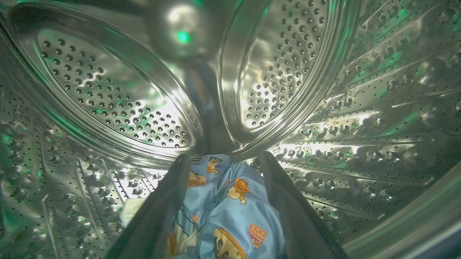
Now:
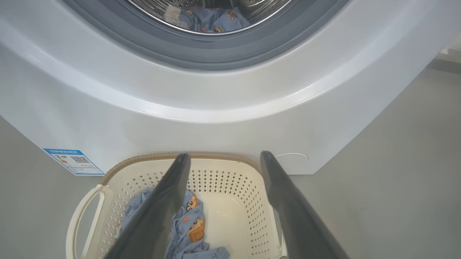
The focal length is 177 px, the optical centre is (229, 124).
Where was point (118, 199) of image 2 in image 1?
out of view
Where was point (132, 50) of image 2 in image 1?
out of view
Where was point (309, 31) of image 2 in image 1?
out of view
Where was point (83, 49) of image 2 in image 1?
out of view
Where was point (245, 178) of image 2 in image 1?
out of view
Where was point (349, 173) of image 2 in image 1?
out of view
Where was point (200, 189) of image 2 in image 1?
out of view
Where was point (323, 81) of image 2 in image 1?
out of view
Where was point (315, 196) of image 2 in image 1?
out of view
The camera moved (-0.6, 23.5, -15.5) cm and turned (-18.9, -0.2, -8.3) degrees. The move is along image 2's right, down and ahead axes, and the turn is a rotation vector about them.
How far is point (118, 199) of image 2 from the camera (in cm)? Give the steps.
Same point in image 1: out of view, so can't triangulate
Estimated depth ≈ 30.9 cm
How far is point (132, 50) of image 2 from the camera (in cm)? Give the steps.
Same point in image 1: out of view, so can't triangulate
Estimated depth ≈ 20.1 cm
